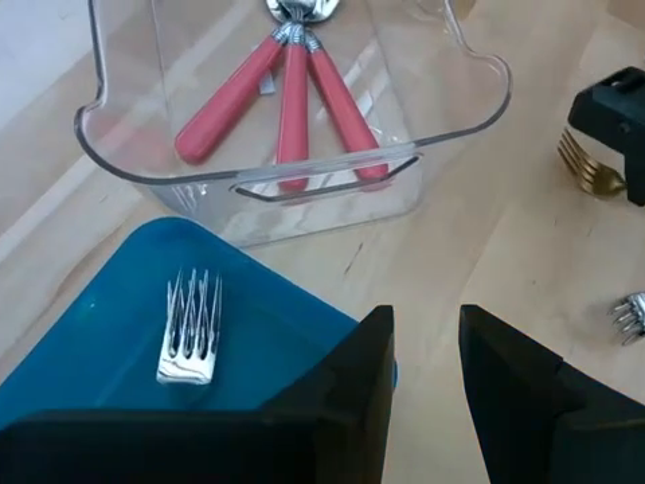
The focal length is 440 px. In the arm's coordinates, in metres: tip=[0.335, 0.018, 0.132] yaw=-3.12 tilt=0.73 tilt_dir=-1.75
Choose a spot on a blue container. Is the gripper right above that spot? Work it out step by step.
Blue container: at (98, 351)
Going straight down, the gripper lands at: (359, 371)
Error right in the picture ~ -0.121 m
Error up in the picture ~ 0.004 m
Picture right, in the arm's axes = (cos(yaw), sin(yaw)) = (cos(-3.12), sin(-3.12)) = (-1.000, -0.022)
Picture up, in the arm's axes = (-sin(yaw), cos(yaw)) = (0.022, -1.000)
Move = error right * picture right + error up * picture up = -0.121 * (-1.000, -0.022) + 0.004 * (0.022, -1.000) = (0.121, -0.001) m
Target = tip + move = (0.335, 0.018) + (0.121, -0.001) = (0.456, 0.017) m
Distance to move = sqrt(0.121**2 + (-0.001)**2) = 0.121 m
Lined up (within 0.02 m)? 0.121 >= 0.02, so no
